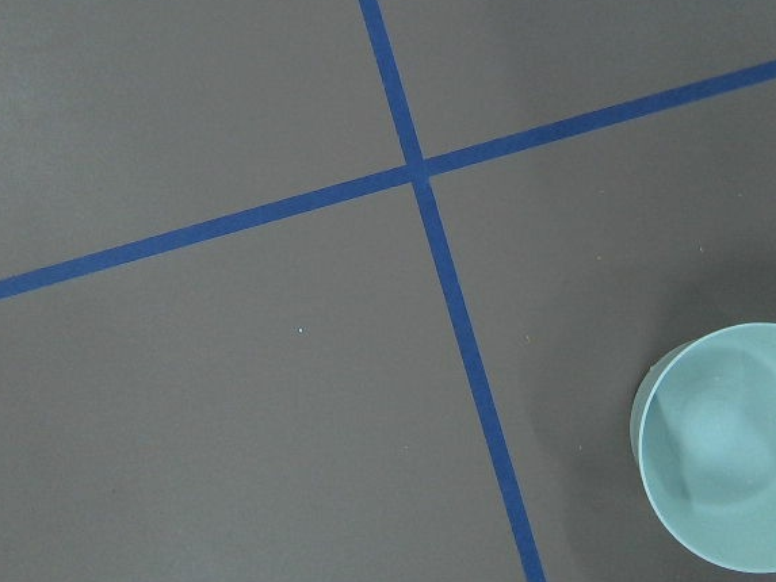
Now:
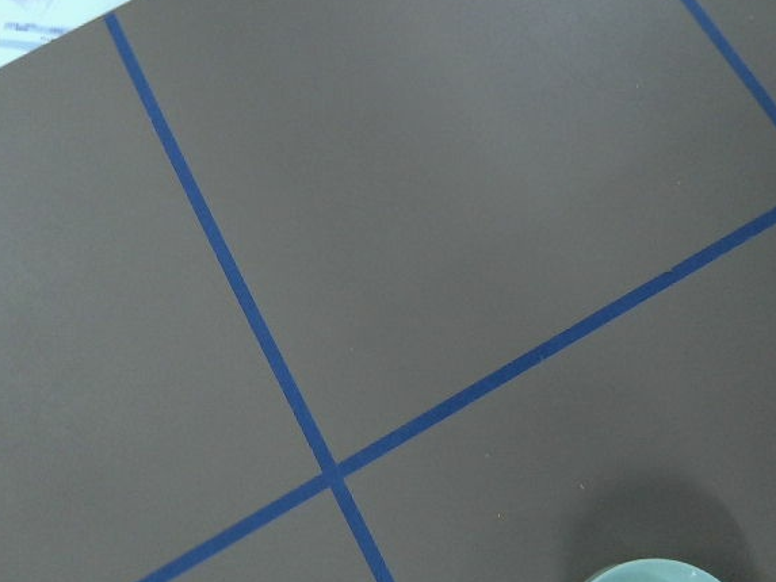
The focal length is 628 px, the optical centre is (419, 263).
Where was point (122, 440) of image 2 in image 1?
[178, 74]
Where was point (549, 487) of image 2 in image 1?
[658, 240]
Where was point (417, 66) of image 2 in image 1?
out of view
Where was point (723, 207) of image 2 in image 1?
out of view
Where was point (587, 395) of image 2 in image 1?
[728, 151]
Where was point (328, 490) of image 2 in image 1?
[409, 185]
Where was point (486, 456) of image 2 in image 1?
[597, 191]
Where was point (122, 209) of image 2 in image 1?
out of view
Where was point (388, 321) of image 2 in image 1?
[520, 10]
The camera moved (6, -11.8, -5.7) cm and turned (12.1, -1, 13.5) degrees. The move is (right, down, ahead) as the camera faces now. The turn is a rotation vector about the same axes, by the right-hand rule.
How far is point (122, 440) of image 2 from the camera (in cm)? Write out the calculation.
Same point in image 1: (178, 74)
Lens distortion: small
Without the rotation = (178, 74) rotated by (-12.1, 1, -13.5) degrees = (177, 269)
Parallax in y = 269 - 440 = -171 px
Pixels from centre = 269 - 263 = 6 px
Depth = (focal length · move down - pixels from centre · move ahead) / parallax = (628 · (-11.8) - 6 · (-5.7)) / (-171) = (-7410.4 - (-34.2)) / (-171) = -7376.2 / (-171) = 43.1 cm
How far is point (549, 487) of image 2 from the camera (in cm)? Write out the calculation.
Same point in image 1: (658, 240)
Lens distortion: small
Without the rotation = (658, 240) rotated by (-12.1, 1, -13.5) degrees = (675, 315)
Parallax in y = 315 - 487 = -172 px
Pixels from centre = 315 - 263 = 52 px
Depth = (focal length · move down - pixels from centre · move ahead) / parallax = (628 · (-11.8) - 52 · (-5.7)) / (-172) = (-7410.4 - (-296.4)) / (-172) = -7114 / (-172) = 41.4 cm
